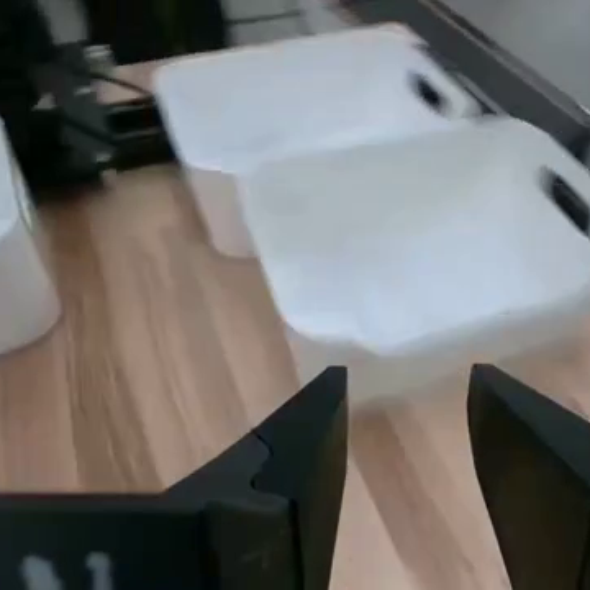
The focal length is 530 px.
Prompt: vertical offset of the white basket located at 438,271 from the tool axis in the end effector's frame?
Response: Down by 5.9 centimetres

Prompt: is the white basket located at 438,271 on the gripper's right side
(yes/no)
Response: Yes

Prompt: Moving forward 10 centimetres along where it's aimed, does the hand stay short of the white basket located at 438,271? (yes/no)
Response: Yes

